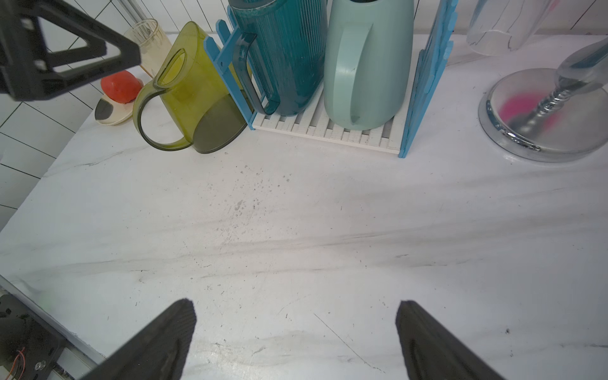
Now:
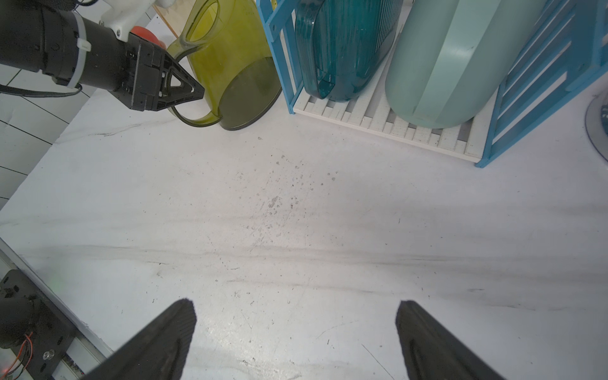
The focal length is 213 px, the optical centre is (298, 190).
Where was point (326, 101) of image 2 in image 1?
[278, 116]
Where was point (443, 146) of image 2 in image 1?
[371, 143]
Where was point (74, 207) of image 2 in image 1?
[62, 231]
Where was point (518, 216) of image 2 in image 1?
[432, 193]
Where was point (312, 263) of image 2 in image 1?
[272, 252]
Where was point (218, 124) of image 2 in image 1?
[192, 148]
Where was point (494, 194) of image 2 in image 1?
[414, 178]
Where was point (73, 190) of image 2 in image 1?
[61, 217]
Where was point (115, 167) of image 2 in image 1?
[99, 192]
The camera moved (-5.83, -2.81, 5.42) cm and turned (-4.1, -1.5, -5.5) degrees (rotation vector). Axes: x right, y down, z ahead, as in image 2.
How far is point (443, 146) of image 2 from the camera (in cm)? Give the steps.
Same point in image 1: (371, 143)
Lens distortion: small
With the camera's turn undone = (371, 143) rotated by (4.1, 1.5, 5.5) degrees = (384, 134)
Disparity in x = 384 - 443 = -59 px
Pixels from centre = 384 - 298 = 86 px
Depth = (focal length × move right - pixels from centre × move ahead) / disparity = (213 × (-5.83) - 86 × 5.42) / (-59) = (-1241.79 - 466.12) / (-59) = -1707.91 / (-59) = 28.9 cm
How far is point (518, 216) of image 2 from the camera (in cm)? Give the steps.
Same point in image 1: (432, 193)
Lens distortion: small
With the camera's turn undone = (432, 193) rotated by (4.1, 1.5, 5.5) degrees = (440, 191)
Disparity in x = 440 - 518 = -78 px
Pixels from centre = 440 - 298 = 142 px
Depth = (focal length × move right - pixels from centre × move ahead) / disparity = (213 × (-5.83) - 142 × 5.42) / (-78) = (-1241.79 - 769.64) / (-78) = -2011.43 / (-78) = 25.8 cm
